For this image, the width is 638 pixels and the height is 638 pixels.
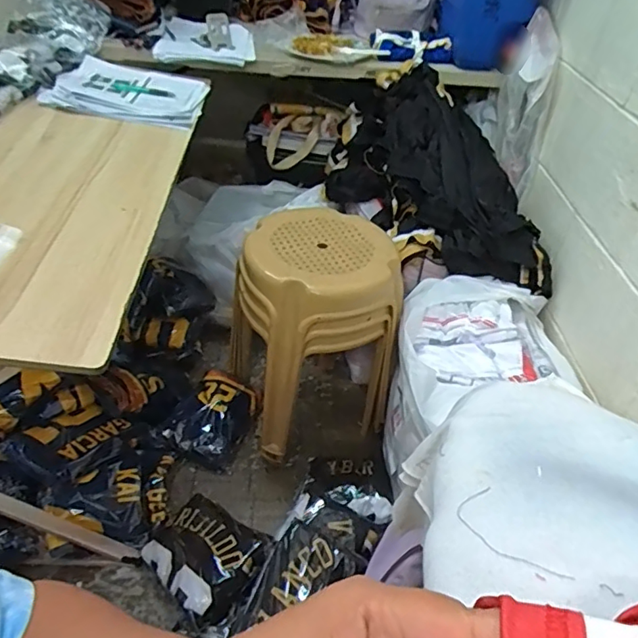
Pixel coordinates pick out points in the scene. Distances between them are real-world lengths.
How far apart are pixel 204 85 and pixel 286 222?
406 mm

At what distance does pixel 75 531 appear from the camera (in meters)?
1.013

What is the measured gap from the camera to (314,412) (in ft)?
4.552

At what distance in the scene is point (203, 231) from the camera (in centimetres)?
147.7

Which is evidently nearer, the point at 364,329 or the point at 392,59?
the point at 364,329

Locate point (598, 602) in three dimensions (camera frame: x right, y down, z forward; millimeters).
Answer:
(175, 178, 325)

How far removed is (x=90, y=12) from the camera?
45.33 inches

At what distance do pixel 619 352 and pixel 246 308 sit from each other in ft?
2.295

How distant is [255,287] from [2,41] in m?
0.674

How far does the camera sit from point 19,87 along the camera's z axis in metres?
1.034

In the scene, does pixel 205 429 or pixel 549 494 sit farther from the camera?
pixel 205 429

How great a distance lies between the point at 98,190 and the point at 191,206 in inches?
28.84

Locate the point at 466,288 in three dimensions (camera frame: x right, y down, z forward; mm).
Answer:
(310, -63, 1111)

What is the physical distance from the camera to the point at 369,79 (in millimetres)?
1363

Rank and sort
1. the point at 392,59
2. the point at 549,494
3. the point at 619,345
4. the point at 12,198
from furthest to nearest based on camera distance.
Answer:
the point at 392,59
the point at 619,345
the point at 12,198
the point at 549,494

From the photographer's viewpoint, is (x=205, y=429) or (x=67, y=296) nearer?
(x=67, y=296)

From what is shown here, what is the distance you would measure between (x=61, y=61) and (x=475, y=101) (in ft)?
3.423

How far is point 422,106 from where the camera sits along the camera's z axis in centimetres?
122.2

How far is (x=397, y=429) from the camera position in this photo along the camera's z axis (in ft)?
3.432

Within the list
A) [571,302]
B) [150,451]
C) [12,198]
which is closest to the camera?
[12,198]

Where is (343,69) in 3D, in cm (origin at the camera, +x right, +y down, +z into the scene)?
(5.9, -61.4, 132.4)

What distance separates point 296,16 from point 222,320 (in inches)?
32.80

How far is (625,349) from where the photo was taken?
908 mm
